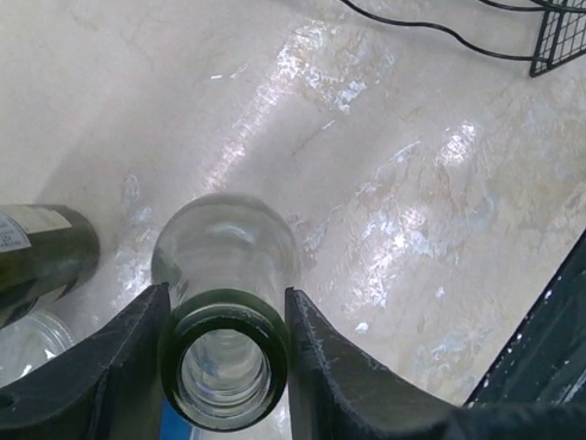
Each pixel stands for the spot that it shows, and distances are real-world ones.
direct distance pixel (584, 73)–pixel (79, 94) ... 17 inches
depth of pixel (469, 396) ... 17 inches
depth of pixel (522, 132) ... 17 inches
